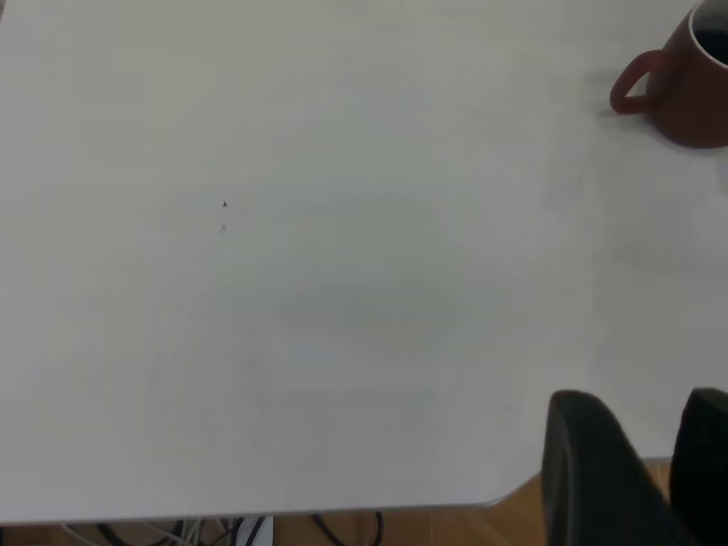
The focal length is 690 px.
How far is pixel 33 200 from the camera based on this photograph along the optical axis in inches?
21.99

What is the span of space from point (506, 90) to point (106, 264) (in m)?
0.352

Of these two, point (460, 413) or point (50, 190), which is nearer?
point (460, 413)

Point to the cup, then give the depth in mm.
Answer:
[684, 79], 511 mm

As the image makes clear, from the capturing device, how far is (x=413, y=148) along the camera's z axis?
1.861 feet

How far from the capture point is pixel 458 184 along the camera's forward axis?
1.804 feet

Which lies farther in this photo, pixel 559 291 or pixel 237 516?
pixel 559 291

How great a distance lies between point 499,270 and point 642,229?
11.2 cm

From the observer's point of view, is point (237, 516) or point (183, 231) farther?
point (183, 231)

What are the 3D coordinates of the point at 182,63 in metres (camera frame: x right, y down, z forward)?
(-0.166, -0.192, 0.616)

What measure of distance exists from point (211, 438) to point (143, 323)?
10.2cm

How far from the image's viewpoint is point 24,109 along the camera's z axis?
600 mm

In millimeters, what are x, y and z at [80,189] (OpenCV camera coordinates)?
(-233, -74, 562)

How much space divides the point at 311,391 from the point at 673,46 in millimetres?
364

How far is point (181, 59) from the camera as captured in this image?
0.618m

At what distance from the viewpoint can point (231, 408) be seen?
0.478 m

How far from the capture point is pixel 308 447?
1.523 ft

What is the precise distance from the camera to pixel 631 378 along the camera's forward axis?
0.476 metres
